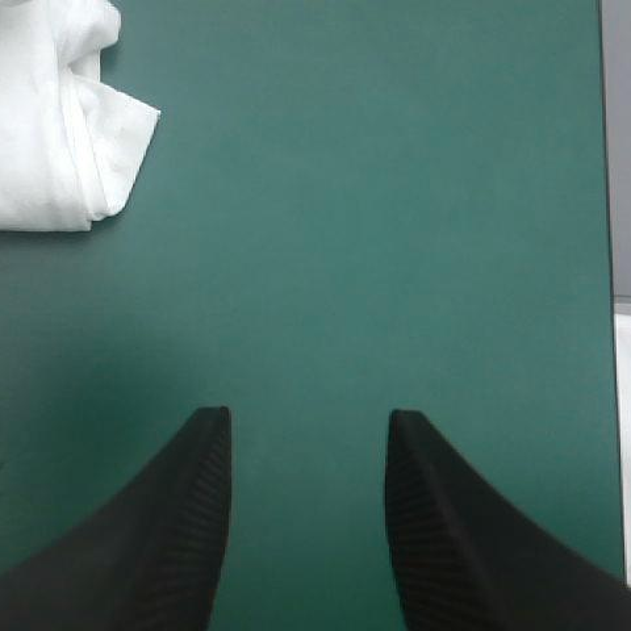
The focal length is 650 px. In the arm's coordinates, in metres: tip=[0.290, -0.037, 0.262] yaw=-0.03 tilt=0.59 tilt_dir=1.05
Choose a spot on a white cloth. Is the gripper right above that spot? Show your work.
White cloth: at (7, 137)
Where the gripper would land: (182, 410)
Gap right in the picture: about -0.076 m
Gap up in the picture: about 0.103 m
Picture right, in the arm's axes = (cos(yaw), sin(yaw)) = (cos(-0.03), sin(-0.03)) = (1.000, -0.030)
Picture up, in the arm's axes = (-sin(yaw), cos(yaw)) = (0.030, 1.000)
Move = gap right * picture right + gap up * picture up = -0.076 * (1.000, -0.030) + 0.103 * (0.030, 1.000) = (-0.073, 0.105) m
Goal = tip + move = (0.290, -0.037) + (-0.073, 0.105) = (0.217, 0.068) m
Length of the move = sqrt((-0.073)^2 + 0.105^2) = 0.128 m
Lined up (within 0.02 m)? 0.128 >= 0.02, so no
